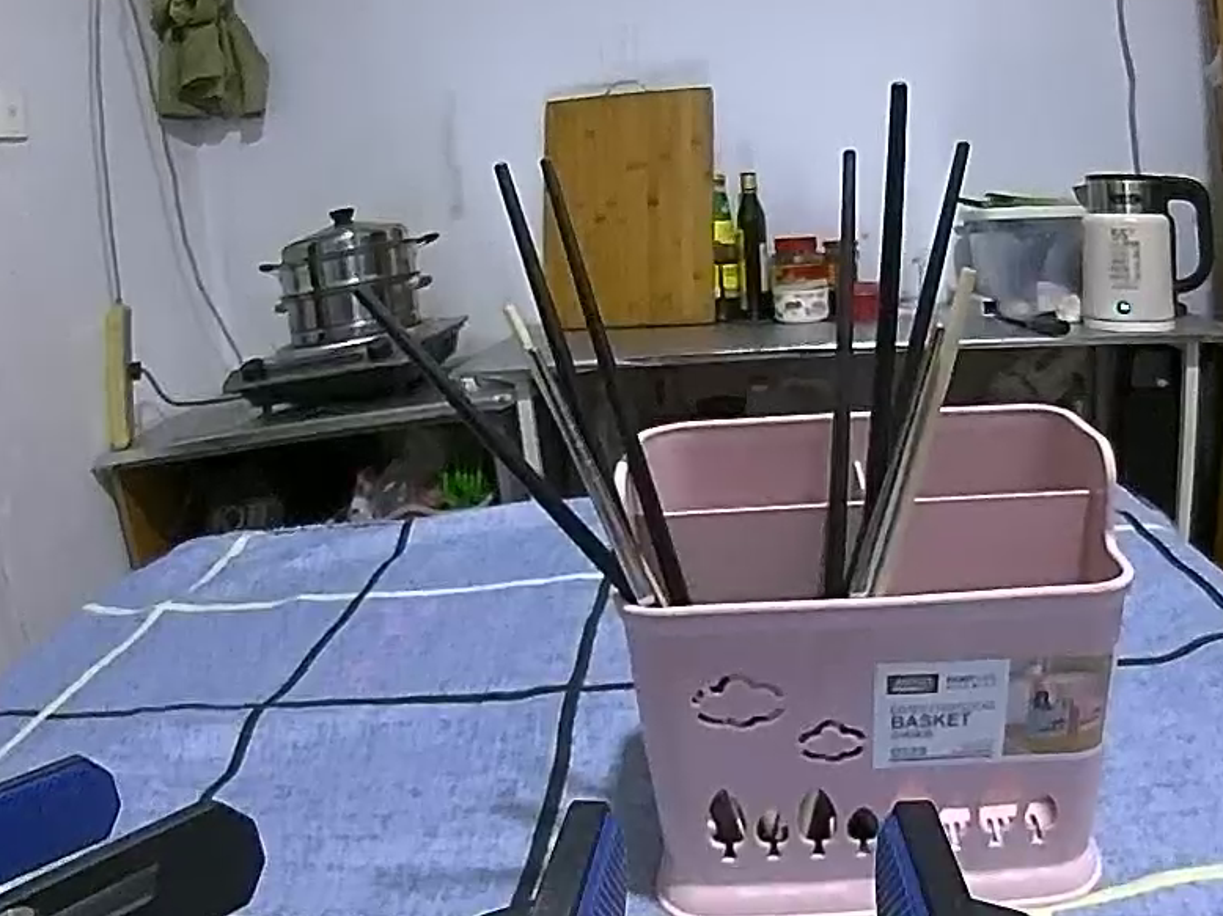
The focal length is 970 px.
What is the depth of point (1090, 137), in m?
1.590
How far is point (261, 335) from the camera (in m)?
1.711
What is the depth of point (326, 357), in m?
1.341
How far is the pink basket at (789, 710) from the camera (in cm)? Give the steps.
Real size ≈ 13.5 cm
Edge pixels: (634, 677), (1113, 652)
Size in pixels = √((1113 − 634)² + (677 − 652)²) = 480 px
Distance = focal length × real size / size in pixels = 970 × 13.5 / 480 = 27.3 cm
